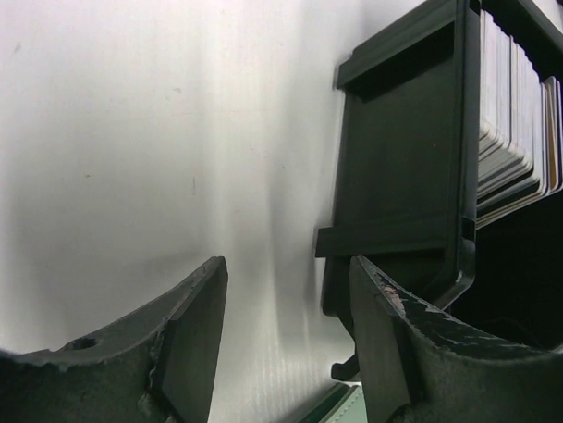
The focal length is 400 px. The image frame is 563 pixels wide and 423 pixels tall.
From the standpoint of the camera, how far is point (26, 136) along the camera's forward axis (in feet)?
0.427

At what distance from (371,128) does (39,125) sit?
13.2cm

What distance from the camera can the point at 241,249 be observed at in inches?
6.60

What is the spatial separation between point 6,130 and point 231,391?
4.74 inches

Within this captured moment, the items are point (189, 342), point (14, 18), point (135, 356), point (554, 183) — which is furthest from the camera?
point (554, 183)

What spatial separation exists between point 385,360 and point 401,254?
0.058 meters

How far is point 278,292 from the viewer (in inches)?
6.88

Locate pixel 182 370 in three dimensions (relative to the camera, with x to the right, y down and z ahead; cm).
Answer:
(-2.1, 3.4, 8.6)

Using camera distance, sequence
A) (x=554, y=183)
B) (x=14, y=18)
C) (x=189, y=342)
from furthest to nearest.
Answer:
(x=554, y=183) → (x=14, y=18) → (x=189, y=342)

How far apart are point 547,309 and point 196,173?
0.540 ft

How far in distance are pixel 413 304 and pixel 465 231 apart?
0.041 m

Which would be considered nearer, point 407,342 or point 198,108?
point 407,342

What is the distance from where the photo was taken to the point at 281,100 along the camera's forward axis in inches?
7.48

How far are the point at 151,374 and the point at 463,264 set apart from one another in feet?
0.306

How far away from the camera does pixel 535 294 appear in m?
0.181

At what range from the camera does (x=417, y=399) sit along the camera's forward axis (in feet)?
0.221

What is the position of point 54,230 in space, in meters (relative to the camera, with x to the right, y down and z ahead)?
(-0.074, 0.006, 0.131)

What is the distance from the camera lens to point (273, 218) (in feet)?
0.585

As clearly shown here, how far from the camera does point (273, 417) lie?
16.5 centimetres

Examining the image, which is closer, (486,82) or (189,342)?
(189,342)

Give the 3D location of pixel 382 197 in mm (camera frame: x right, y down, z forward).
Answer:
(41, -6, 161)

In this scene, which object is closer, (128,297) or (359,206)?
(128,297)

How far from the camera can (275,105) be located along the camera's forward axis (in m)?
0.188
